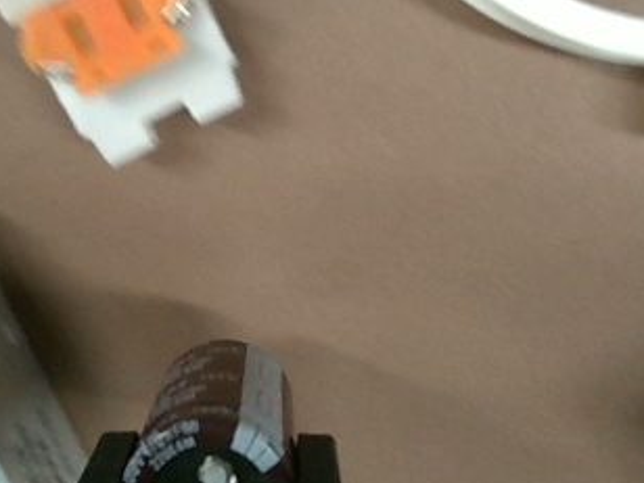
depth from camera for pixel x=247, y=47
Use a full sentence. The camera is separated from pixel x=247, y=47 by 18.4 centimetres.
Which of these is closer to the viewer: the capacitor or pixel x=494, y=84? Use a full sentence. Between the capacitor and pixel x=494, y=84, the one more in the foreground is the capacitor.
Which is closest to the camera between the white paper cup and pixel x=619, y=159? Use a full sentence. No white paper cup in view, so I can't say.
